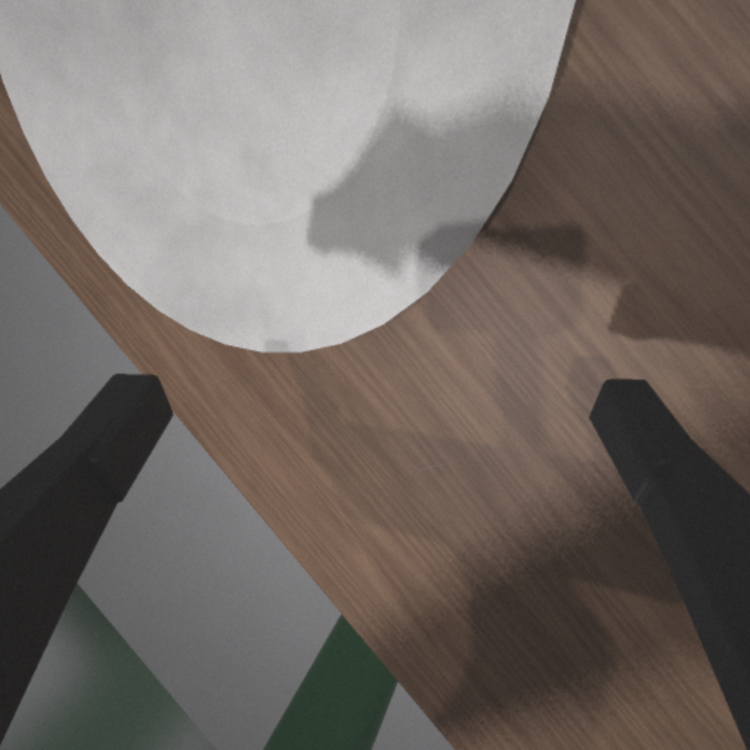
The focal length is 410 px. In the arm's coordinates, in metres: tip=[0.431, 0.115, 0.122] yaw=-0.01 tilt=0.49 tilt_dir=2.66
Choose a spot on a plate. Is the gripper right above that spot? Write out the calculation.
Plate: at (279, 102)
Spot straight below the gripper: (454, 323)
Gap right in the picture: about -0.070 m
Gap up in the picture: about 0.073 m
Picture right, in the arm's axes = (cos(yaw), sin(yaw)) = (cos(-0.01), sin(-0.01)) = (1.000, -0.010)
Picture up, in the arm's axes = (-sin(yaw), cos(yaw)) = (0.010, 1.000)
Move = gap right * picture right + gap up * picture up = -0.070 * (1.000, -0.010) + 0.073 * (0.010, 1.000) = (-0.069, 0.074) m
Target = tip + move = (0.431, 0.115) + (-0.069, 0.074) = (0.362, 0.189) m
Distance to move = sqrt((-0.069)^2 + 0.074^2) = 0.101 m
Lined up (within 0.02 m)? 0.101 >= 0.02, so no
